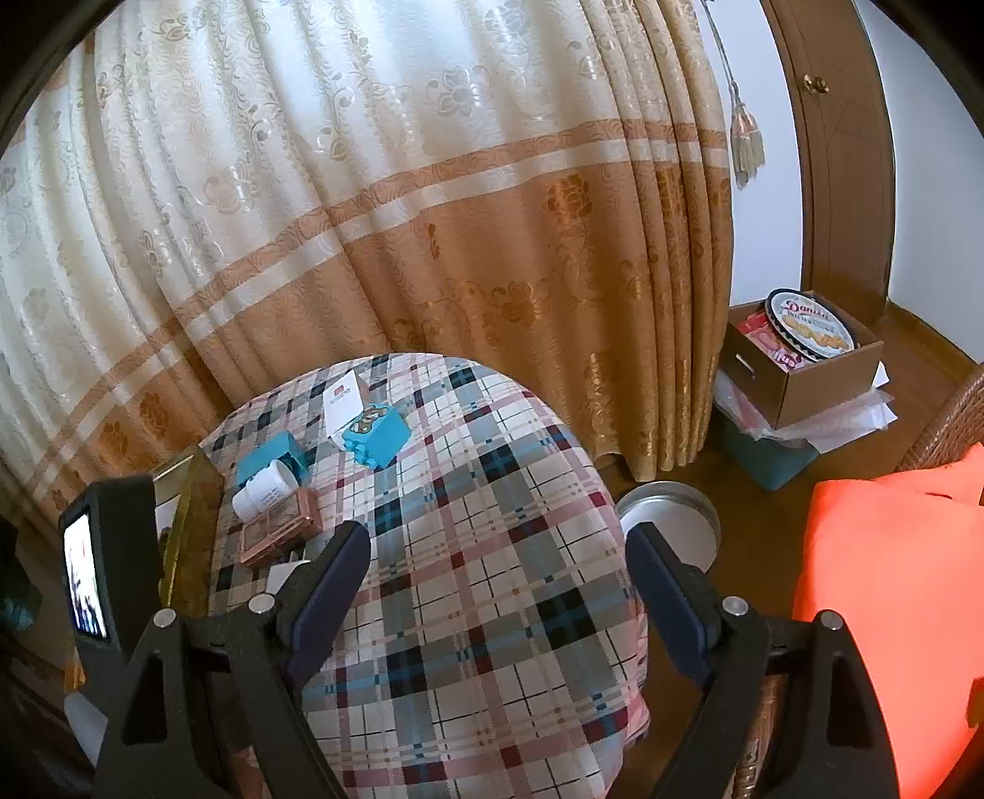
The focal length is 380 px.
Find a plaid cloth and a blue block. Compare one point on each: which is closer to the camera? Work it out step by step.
Plaid cloth: pixel (486, 667), depth ≈ 14.5 cm
Blue block: pixel (380, 431), depth ≈ 27.3 cm
Depths: 14.5 < 27.3
Closer: plaid cloth
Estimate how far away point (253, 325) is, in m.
0.422
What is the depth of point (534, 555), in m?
0.182
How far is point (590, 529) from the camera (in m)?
0.183
